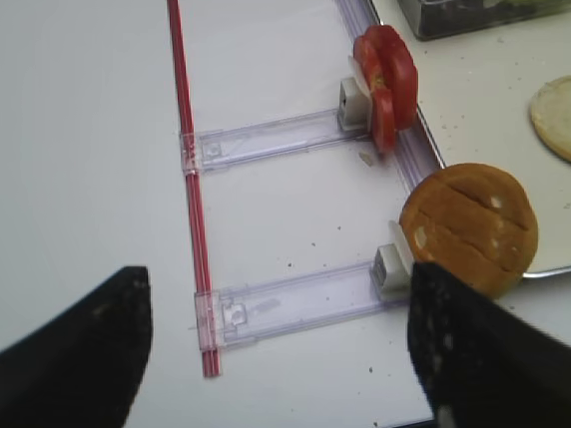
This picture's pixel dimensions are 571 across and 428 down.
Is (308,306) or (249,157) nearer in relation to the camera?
(308,306)

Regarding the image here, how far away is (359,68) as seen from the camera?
1.192ft

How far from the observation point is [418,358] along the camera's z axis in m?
0.116

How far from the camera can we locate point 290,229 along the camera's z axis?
0.361 meters

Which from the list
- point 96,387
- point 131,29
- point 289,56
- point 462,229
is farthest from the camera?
point 131,29

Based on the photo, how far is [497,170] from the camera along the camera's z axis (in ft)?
0.976

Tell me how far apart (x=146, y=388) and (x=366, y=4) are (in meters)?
0.372

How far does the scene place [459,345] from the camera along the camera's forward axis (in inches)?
3.70

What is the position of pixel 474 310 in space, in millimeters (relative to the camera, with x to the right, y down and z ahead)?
(35, 18, 93)

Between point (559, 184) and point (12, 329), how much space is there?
0.398m

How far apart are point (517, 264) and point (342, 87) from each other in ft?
0.579

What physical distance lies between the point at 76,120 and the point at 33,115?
0.042m

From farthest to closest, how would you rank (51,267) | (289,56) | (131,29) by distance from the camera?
(131,29) → (289,56) → (51,267)

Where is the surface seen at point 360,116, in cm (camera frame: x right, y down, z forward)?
(5.8, -7.6, 37.6)

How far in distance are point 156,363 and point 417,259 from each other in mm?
181

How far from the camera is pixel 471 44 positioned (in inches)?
16.83

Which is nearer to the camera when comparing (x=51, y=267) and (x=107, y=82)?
(x=51, y=267)

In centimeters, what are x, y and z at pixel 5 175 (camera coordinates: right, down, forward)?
(-23.2, -3.2, 40.3)

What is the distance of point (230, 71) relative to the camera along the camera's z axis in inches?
17.29

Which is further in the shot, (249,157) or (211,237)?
(249,157)

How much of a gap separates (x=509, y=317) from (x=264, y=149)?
319mm

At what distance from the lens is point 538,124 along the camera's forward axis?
37.4cm

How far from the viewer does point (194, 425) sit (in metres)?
0.305
